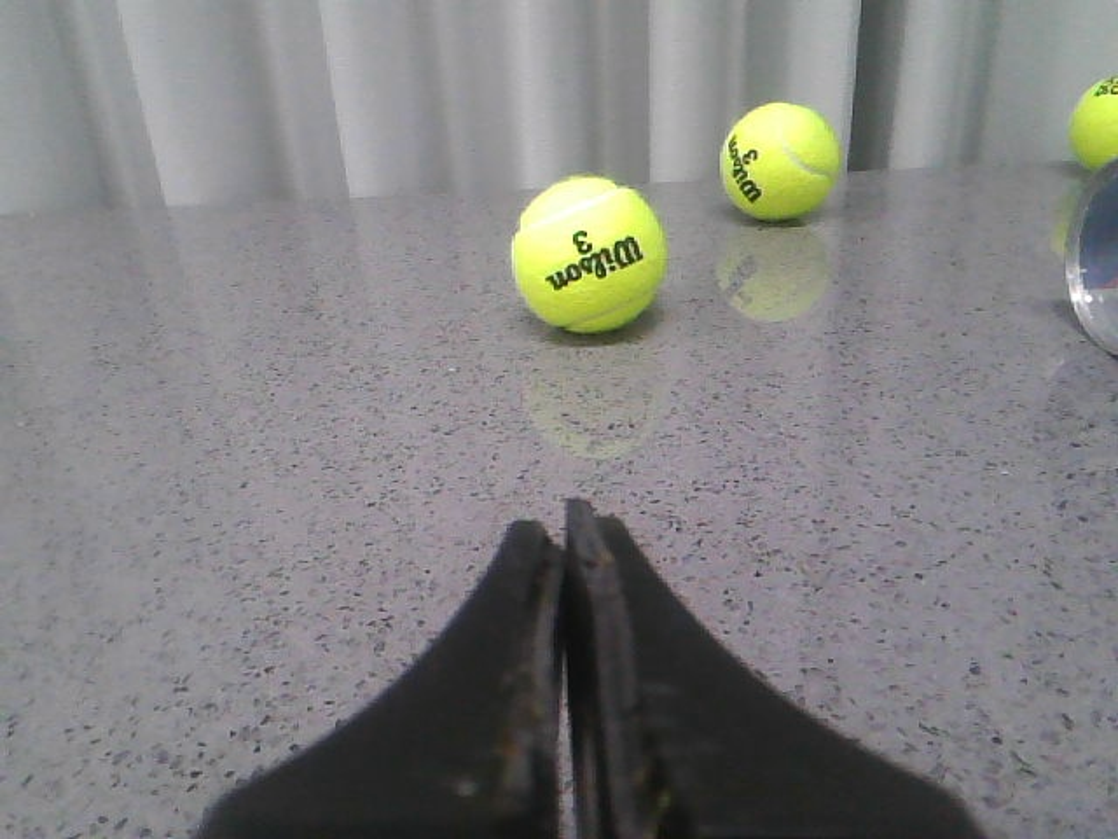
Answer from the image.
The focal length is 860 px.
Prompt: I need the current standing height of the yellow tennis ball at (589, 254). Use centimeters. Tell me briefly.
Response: Its top is 6.3 cm up.

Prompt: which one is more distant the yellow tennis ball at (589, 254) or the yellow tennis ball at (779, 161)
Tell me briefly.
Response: The yellow tennis ball at (779, 161).

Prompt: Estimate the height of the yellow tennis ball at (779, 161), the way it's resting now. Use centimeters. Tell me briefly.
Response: It stands 6.3 cm high.

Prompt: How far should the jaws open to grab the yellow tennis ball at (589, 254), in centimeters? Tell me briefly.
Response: It's about 6.1 cm across.

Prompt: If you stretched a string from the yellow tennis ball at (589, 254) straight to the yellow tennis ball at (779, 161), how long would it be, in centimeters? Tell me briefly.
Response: 18.0 cm or so.

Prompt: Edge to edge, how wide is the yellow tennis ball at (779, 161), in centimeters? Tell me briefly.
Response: Around 6.5 cm, I'd say.

